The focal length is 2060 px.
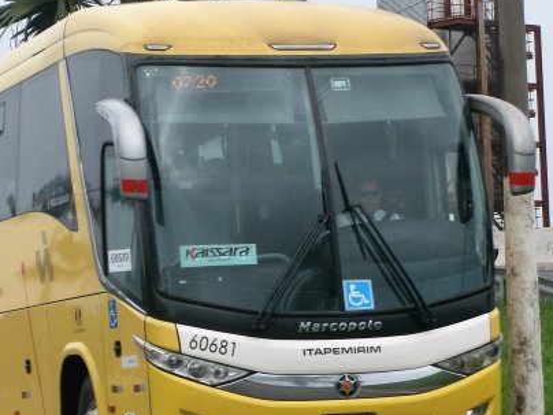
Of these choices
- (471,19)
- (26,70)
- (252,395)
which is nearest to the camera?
(252,395)

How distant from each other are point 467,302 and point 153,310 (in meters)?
2.13

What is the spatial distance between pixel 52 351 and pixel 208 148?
2.62 metres

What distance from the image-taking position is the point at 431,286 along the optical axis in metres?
13.7

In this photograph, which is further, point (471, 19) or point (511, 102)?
point (471, 19)

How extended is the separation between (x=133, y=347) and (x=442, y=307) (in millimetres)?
2064

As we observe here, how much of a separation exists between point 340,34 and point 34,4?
35.4ft

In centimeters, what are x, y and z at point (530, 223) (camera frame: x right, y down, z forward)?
(205, 13, 1668)

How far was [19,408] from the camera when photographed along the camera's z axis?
54.0 ft

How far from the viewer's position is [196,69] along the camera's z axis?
45.8 feet

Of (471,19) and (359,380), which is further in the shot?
(471,19)

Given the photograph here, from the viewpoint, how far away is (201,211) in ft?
44.3

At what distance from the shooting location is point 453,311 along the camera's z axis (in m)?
13.7

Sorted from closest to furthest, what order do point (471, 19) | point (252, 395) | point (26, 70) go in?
point (252, 395) < point (26, 70) < point (471, 19)

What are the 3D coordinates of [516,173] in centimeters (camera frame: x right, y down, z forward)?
(164, -23, 1408)

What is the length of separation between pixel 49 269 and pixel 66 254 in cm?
52

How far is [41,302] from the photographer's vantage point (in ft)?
51.5

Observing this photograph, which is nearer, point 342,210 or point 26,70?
point 342,210

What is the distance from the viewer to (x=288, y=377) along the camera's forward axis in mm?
13258

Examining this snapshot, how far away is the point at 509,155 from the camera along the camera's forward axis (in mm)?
14225

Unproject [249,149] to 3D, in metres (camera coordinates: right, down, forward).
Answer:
(-0.18, -0.38, 13.68)

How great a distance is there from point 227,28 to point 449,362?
278 centimetres

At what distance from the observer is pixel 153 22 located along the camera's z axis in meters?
14.2
